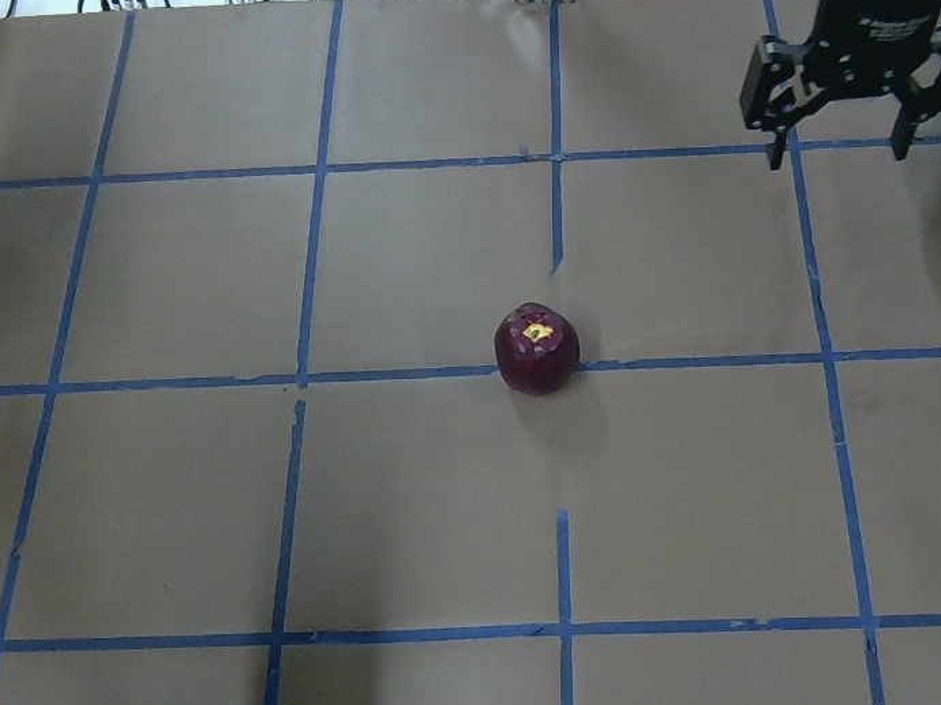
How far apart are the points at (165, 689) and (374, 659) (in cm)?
17.2
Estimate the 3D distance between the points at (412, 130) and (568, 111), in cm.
16.5
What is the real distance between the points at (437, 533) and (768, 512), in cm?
28.7
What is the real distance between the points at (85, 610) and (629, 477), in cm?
47.8
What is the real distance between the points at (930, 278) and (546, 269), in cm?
36.5
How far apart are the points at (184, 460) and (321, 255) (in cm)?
23.7
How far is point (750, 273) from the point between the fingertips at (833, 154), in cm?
21.9
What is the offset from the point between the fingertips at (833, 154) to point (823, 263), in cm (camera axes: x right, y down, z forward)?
5.4, 5.5, 20.8
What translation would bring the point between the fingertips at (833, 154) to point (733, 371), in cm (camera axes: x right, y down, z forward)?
-4.0, 15.8, 16.9
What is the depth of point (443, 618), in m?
0.794
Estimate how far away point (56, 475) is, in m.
0.868
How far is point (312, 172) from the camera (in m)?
0.991
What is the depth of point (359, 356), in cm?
90.2
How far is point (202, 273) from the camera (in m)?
0.949
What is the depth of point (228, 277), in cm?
94.6
